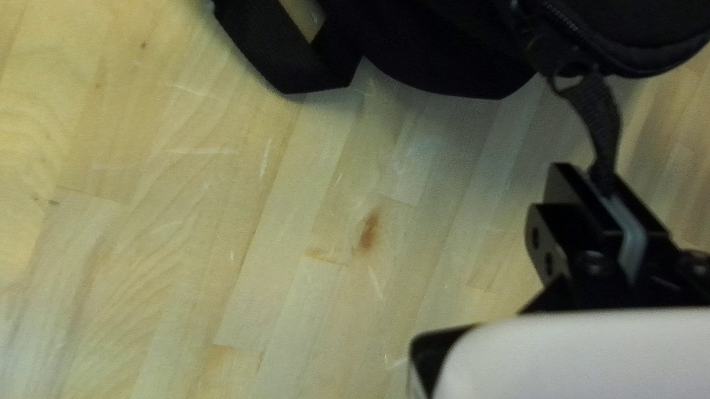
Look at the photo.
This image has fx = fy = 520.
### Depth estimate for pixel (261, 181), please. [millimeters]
Its depth is about 248 mm.

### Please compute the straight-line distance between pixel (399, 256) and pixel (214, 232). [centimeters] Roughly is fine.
Approximately 10 cm.

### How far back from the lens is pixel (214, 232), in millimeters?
It's 244 mm away.

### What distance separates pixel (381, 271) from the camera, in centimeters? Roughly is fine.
About 29 cm from the camera.

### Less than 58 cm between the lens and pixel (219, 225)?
Yes.

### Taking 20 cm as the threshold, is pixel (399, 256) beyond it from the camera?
Yes.

